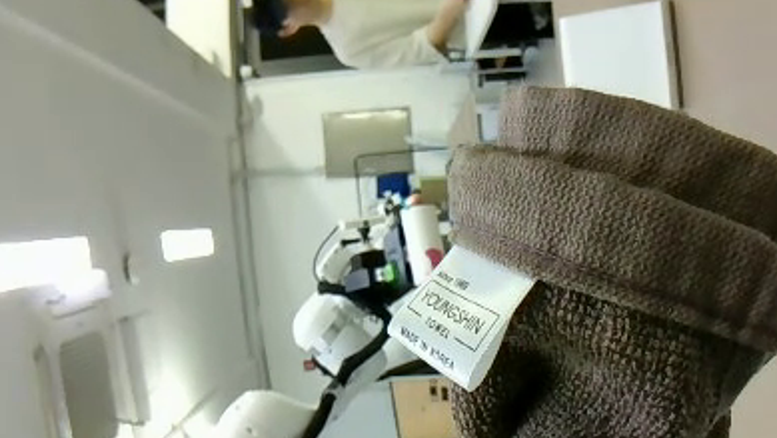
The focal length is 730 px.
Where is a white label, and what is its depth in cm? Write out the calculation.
Position in the image: (462, 319)
Endpoints: (428, 363), (485, 257)
Size in the image = √((485 − 428)² + (363 − 257)²) = 120 px
Real size ≈ 2.1 cm
Depth = focal length × real size / size in the image = 730 × 2.1 / 120 = 12.8 cm
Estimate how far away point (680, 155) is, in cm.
11.3
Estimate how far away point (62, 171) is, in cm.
281.9
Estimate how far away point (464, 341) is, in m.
0.119
